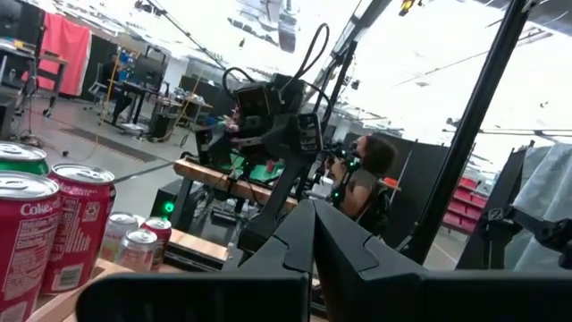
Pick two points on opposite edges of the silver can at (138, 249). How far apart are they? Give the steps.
Real size: about 6.1 cm
Edge pixels: (119, 245), (153, 253)
Apparent size = sqrt((153 - 119)^2 + (253 - 245)^2) = 35 px
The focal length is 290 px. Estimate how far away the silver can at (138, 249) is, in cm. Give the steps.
Depth = focal length * real size / apparent size = 290 * 6.1 / 35 = 50.5 cm
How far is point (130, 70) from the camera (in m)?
4.801
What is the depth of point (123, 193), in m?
2.943
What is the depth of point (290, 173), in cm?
72.1
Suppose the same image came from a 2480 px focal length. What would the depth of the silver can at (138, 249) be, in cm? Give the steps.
Depth = focal length * real size / apparent size = 2480 * 6.1 / 35 = 432.2 cm
